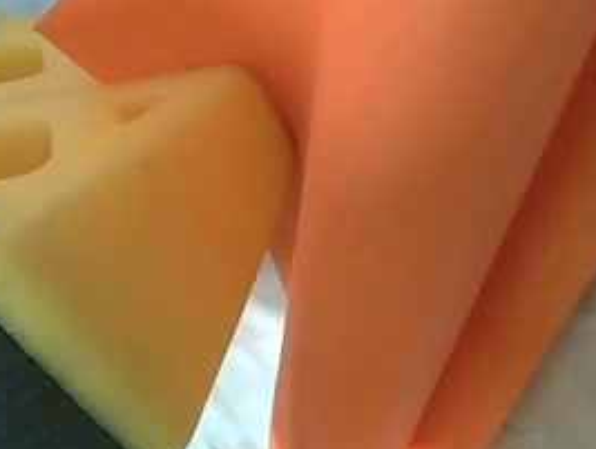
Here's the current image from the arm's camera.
1. depth of the surface at (x=7, y=351)
About 0.072 metres.
2. the surface at (x=423, y=41) or the surface at (x=177, y=27) nearer to camera
The surface at (x=423, y=41).
3. What is the distance between the camera and the surface at (x=498, y=291)?
About 0.085 metres.
4. How far from the camera would you say the surface at (x=393, y=141) is?
About 0.073 metres.
